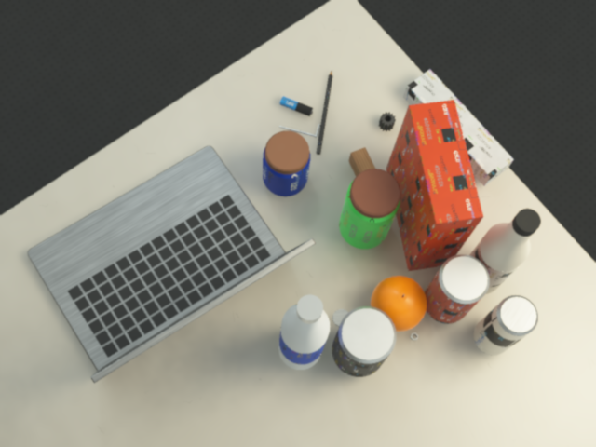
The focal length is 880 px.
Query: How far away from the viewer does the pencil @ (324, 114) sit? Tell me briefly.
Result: 1.33 metres from the camera.
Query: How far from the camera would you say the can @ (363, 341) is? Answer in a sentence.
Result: It's 1.11 metres away.
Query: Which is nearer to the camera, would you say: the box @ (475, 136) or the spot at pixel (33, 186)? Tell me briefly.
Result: Going with the box @ (475, 136).
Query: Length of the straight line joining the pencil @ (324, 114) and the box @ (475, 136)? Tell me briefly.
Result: 0.23 metres or so.
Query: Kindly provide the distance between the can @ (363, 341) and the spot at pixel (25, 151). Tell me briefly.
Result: Looks like 1.46 metres.
